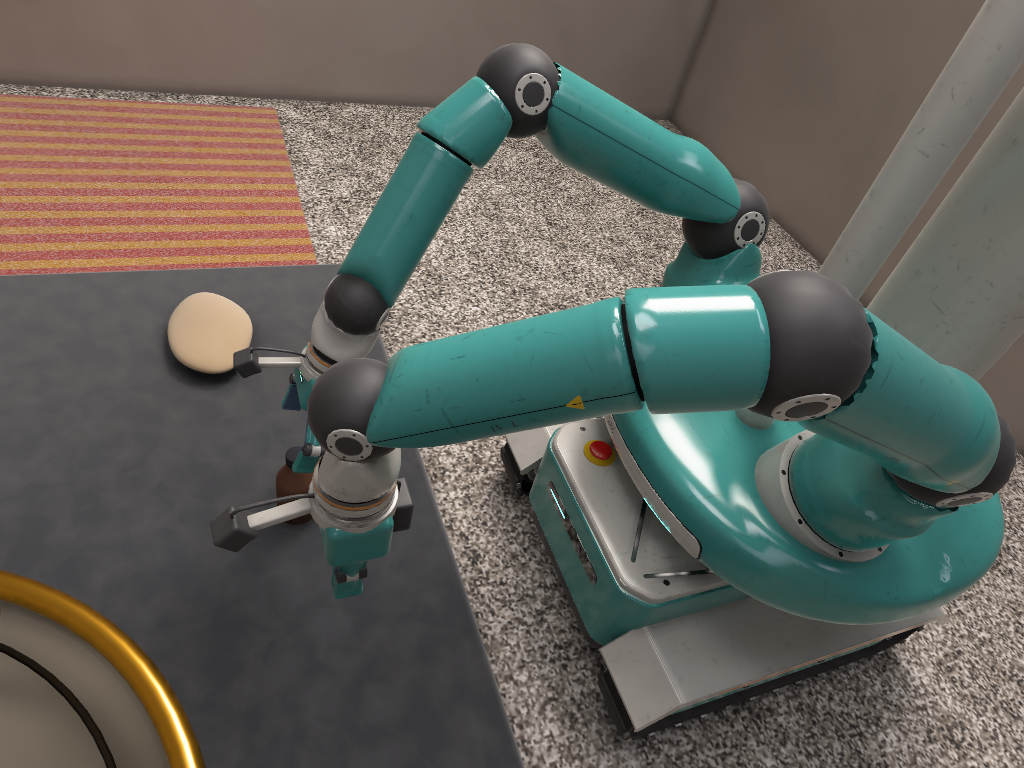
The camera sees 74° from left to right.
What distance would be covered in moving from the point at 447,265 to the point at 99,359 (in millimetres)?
756

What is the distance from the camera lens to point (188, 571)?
907 mm

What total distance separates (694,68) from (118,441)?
7.293ft

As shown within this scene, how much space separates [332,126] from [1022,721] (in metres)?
2.06

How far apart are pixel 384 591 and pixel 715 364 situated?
0.69 meters

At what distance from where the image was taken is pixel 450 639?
0.91 meters

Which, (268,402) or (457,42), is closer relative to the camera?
(268,402)

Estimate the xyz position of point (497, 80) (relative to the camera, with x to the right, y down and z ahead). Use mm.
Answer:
(-15, -307, 691)

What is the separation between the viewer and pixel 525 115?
0.70 m

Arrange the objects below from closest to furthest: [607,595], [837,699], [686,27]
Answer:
[607,595] < [837,699] < [686,27]

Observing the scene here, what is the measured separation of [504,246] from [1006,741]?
4.465 feet

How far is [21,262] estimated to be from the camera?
1.32 meters

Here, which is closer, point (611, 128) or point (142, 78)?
point (611, 128)

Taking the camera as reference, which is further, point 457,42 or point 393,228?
point 457,42

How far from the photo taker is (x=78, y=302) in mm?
1215

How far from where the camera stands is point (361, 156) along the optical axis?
6.245 feet

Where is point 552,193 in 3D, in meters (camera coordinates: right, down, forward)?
(0.117, -0.552, 1.979)

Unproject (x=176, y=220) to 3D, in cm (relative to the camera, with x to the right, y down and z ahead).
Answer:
(-74.2, -36.2, 151.1)

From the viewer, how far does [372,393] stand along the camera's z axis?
447 mm

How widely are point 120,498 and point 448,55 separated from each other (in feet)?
5.58

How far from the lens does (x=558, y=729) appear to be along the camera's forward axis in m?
0.91

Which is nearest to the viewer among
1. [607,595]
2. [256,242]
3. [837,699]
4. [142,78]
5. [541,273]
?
[607,595]

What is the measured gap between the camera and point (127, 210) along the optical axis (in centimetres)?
150.1
